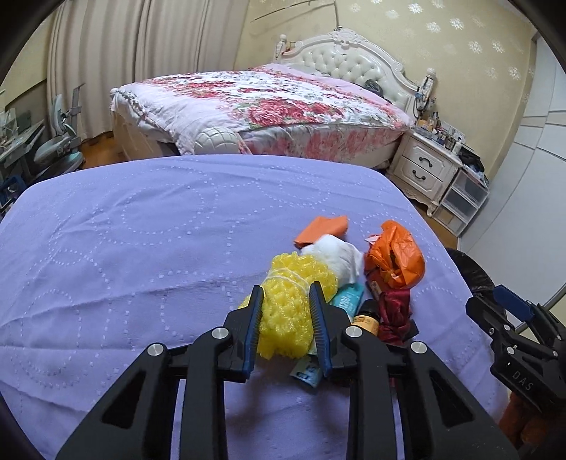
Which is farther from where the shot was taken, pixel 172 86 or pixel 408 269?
pixel 172 86

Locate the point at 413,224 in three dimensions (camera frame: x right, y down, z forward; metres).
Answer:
(0.182, -0.019, 0.272)

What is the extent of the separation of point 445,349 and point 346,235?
0.163m

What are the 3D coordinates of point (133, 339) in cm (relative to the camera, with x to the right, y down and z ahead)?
(-10.9, 7.3, 11.4)

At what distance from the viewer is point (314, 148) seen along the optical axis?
67.2 cm

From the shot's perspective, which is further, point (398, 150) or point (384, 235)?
point (398, 150)

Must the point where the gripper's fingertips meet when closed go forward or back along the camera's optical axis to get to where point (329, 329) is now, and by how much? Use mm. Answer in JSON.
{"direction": "back", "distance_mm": 52}

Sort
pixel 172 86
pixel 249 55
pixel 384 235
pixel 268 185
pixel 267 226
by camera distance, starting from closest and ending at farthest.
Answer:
1. pixel 384 235
2. pixel 267 226
3. pixel 268 185
4. pixel 172 86
5. pixel 249 55

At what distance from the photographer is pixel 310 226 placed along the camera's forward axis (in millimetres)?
219

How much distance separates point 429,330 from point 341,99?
1.295 meters

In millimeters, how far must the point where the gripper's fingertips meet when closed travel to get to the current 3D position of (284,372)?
55

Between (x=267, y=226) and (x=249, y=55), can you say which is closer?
(x=267, y=226)

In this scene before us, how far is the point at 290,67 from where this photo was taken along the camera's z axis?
1.796 metres

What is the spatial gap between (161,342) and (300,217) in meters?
0.183

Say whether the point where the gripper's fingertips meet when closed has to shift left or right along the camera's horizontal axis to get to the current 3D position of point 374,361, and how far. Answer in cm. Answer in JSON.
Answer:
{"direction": "right", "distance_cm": 2.9}

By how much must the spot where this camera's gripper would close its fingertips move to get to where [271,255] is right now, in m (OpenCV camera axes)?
(-0.012, -0.019, 0.063)

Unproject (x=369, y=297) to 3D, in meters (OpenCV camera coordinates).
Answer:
(0.074, 0.053, 0.179)

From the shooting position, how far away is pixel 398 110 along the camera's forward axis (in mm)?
1265

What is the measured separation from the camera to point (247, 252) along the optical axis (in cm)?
19.0

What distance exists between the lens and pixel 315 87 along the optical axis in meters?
1.328

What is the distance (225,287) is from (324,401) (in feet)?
0.370

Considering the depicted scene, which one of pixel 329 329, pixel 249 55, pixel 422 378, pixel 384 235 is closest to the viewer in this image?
pixel 422 378

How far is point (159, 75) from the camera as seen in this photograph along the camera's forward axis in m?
1.621

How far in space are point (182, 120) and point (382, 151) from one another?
1.280 m

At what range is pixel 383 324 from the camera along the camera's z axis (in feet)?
0.432

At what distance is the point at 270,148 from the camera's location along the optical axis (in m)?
0.520

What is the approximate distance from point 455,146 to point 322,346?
2.023 metres
